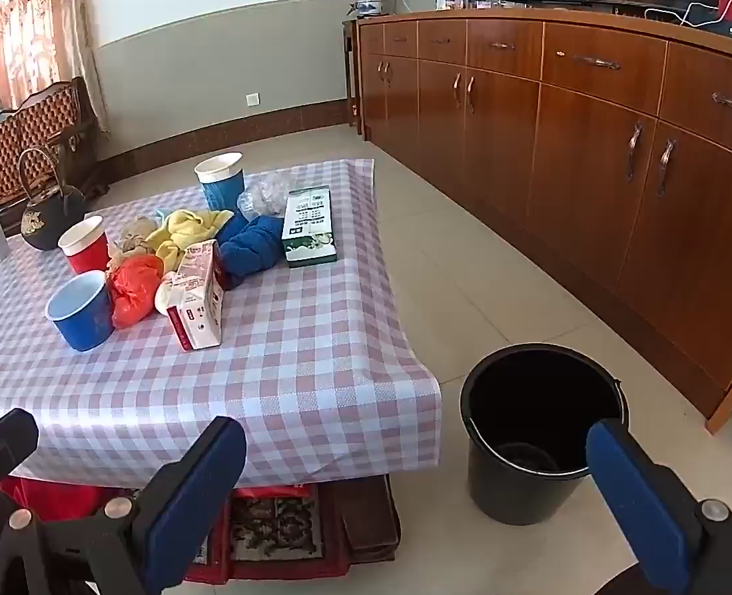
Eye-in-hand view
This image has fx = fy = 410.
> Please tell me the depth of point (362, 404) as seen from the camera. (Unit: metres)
0.299 metres
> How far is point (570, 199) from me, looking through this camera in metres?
0.954 metres
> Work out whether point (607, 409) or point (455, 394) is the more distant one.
Point (455, 394)
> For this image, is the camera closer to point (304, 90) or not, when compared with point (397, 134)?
No
